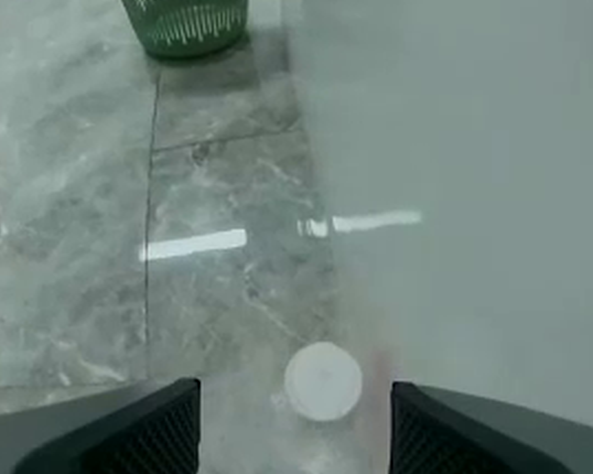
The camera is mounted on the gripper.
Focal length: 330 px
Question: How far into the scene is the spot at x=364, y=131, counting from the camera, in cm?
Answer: Approximately 27.2 cm.

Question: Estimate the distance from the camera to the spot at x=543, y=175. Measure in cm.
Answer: Approximately 9.4 cm.

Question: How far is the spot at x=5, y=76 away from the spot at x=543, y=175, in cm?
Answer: Approximately 117.9 cm.

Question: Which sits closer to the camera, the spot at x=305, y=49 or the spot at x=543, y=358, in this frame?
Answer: The spot at x=543, y=358.

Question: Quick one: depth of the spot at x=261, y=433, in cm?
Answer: Approximately 38.8 cm.

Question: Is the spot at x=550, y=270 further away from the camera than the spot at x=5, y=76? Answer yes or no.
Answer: No.

